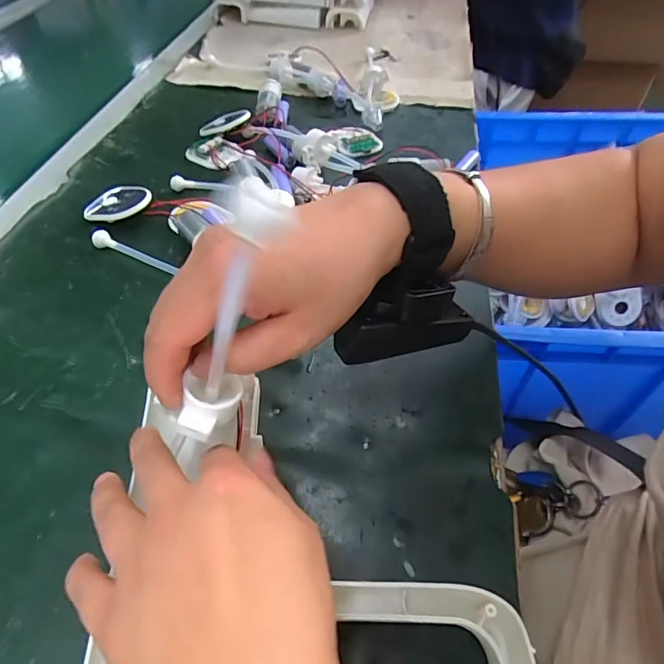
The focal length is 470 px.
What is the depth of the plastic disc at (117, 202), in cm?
41.6
